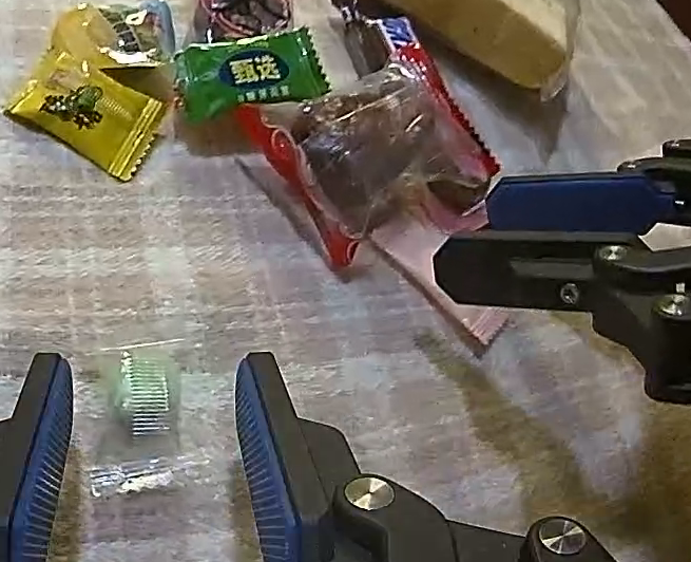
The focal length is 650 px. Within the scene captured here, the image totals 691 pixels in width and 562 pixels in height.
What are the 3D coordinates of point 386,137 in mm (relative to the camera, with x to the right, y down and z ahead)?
(13, -41, 189)

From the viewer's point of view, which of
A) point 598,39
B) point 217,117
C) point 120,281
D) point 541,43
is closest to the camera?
point 120,281

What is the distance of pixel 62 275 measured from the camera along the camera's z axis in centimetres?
15.4

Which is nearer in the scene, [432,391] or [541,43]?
[432,391]

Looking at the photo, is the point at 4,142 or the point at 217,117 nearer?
the point at 4,142

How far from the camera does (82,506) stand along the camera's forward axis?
127mm

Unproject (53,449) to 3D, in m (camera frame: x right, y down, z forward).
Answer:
(-0.046, 0.029, 0.096)

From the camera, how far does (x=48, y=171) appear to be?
0.557 ft

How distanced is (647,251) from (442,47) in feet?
0.616

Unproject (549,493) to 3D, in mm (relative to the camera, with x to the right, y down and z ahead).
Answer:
(63, 62, 180)

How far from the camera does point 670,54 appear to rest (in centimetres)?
42.8

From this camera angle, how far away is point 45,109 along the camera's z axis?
0.172 meters

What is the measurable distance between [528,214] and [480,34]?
4.25 inches

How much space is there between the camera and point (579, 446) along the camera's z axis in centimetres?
19.4

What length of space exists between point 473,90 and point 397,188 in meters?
0.113

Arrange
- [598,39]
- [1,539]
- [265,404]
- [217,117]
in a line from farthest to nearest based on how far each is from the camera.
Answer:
[598,39] → [217,117] → [265,404] → [1,539]

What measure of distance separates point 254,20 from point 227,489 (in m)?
0.148

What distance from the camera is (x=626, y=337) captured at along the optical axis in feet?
0.397

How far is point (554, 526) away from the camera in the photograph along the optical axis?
8.0 cm

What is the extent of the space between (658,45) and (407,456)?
402 mm

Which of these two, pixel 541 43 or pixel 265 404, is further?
pixel 541 43

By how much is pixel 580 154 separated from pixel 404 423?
177 millimetres

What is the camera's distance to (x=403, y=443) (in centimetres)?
16.9
